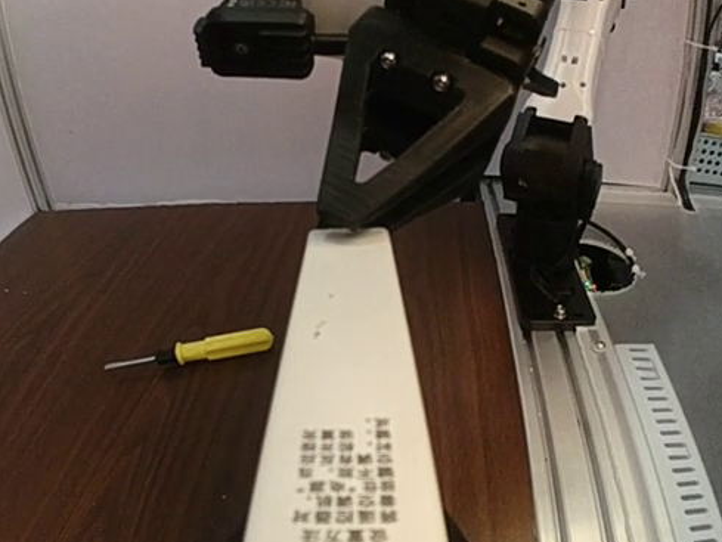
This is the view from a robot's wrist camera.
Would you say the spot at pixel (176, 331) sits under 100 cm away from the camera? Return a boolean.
true
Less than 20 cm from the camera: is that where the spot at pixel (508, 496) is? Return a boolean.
false
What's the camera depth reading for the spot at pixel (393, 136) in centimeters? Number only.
19.7
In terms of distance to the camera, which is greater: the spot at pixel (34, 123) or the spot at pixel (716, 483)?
spot at pixel (34, 123)
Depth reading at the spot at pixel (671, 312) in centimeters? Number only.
40.5
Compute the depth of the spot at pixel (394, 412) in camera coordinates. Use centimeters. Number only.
8.7
